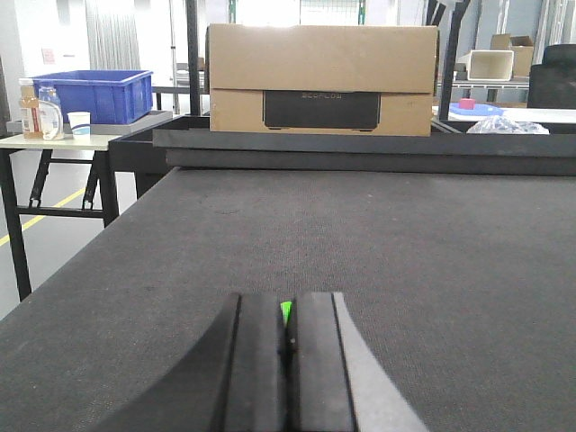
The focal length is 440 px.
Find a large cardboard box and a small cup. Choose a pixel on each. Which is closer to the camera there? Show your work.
Large cardboard box: at (322, 79), depth ≈ 93.0 cm
Small cup: at (79, 122), depth ≈ 166.5 cm
Compare the depths: 93.0 < 166.5
Answer: large cardboard box
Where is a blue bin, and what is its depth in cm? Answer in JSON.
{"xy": [89, 95], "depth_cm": 165.9}
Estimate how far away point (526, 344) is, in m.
0.383
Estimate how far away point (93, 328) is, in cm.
39.8
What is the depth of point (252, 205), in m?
0.724
